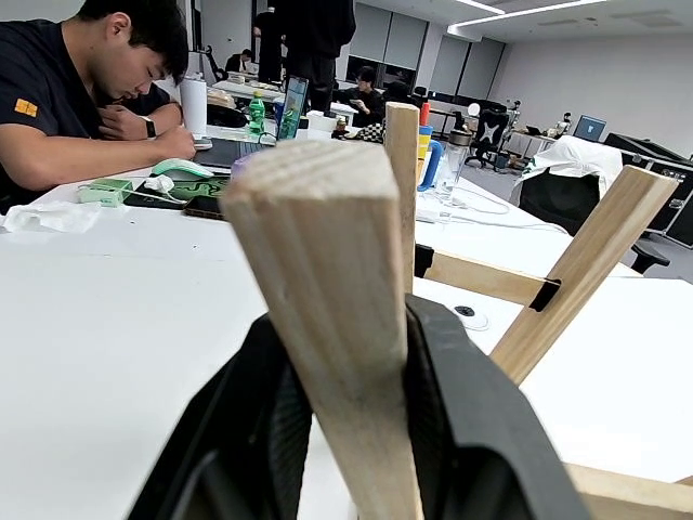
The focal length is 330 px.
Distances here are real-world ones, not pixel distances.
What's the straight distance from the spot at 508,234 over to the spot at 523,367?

645 mm

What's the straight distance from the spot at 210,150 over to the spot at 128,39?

287 mm

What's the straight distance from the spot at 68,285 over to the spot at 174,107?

953 mm

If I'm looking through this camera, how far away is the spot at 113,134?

866 mm

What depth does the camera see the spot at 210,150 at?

952 mm

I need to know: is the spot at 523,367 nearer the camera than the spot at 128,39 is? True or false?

true

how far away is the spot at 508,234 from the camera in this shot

791 mm

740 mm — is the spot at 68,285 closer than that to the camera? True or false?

true

